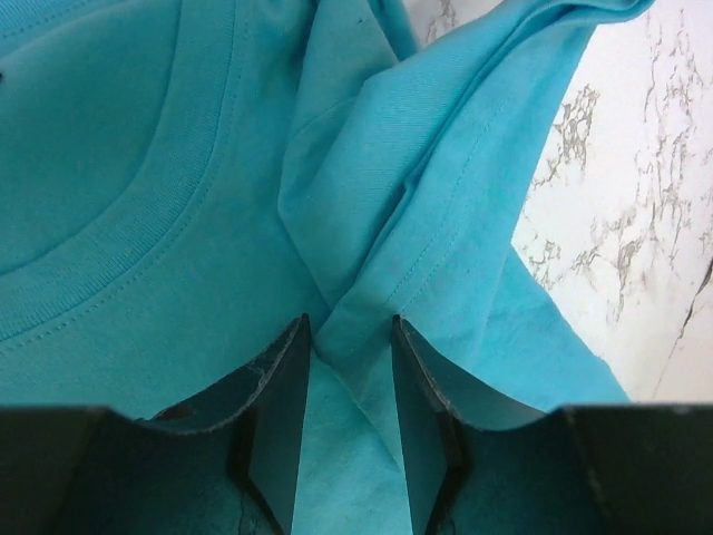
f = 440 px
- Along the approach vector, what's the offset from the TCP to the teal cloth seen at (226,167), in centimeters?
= 3.5
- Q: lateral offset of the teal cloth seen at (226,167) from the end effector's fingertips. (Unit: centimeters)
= left 3.9
